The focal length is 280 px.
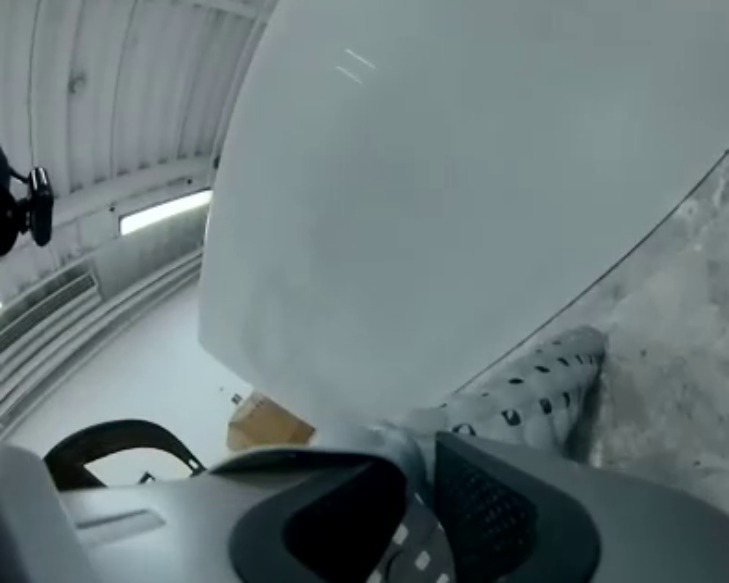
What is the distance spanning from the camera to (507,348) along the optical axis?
0.39 metres

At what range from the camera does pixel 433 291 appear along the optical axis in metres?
0.40

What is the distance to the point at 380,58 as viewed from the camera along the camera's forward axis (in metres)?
0.28

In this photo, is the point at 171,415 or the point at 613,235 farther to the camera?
the point at 171,415

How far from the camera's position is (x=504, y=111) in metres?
0.26

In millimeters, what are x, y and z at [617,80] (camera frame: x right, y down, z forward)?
(258, -238, 187)

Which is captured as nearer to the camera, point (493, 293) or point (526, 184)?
point (526, 184)

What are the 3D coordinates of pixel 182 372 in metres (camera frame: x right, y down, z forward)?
(-2.132, 0.902, 3.007)

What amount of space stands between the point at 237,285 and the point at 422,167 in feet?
1.39

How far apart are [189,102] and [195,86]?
175 mm

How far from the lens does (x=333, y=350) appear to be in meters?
0.54

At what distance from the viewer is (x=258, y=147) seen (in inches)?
15.53

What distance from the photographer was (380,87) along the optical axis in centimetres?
30.0

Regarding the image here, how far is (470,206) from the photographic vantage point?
12.76 inches

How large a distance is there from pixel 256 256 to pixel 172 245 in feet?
12.87

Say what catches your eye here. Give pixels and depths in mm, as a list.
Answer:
- tub (507, 91): 247 mm

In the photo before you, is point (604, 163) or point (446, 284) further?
point (446, 284)

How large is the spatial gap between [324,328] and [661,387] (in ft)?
1.61
